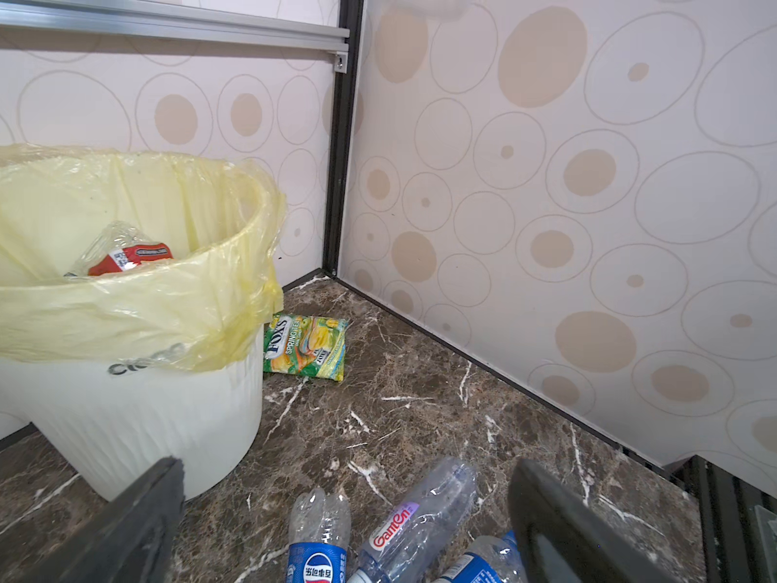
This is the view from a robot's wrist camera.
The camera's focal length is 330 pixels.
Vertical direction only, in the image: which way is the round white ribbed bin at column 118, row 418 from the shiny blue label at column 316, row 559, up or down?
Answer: up
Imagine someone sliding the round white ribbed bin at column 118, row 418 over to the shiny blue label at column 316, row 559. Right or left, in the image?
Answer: right
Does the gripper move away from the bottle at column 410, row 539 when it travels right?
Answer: no
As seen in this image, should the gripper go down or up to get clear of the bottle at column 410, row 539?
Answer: up
